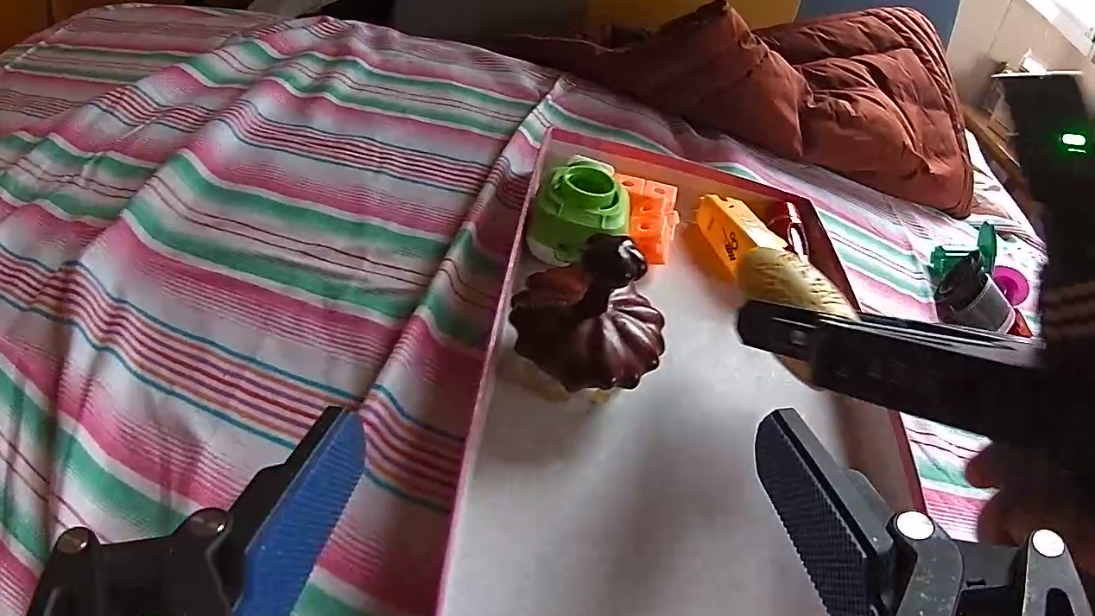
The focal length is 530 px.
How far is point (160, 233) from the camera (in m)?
0.234
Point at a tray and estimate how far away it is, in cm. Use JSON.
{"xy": [623, 565], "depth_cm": 16.7}
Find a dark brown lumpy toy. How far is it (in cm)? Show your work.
Position in the image: (585, 323)
Edges: (569, 266), (606, 388)
Span in pixels = sqrt((606 - 569)^2 + (388 - 266)^2) = 127 px
Physical span: about 5.1 cm
Distance from the camera = focal length * physical span / span in pixels = 530 * 5.1 / 127 = 21.3 cm
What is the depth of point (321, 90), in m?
0.367
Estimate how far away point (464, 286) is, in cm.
24.7
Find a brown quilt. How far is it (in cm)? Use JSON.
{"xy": [848, 93], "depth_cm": 48.2}
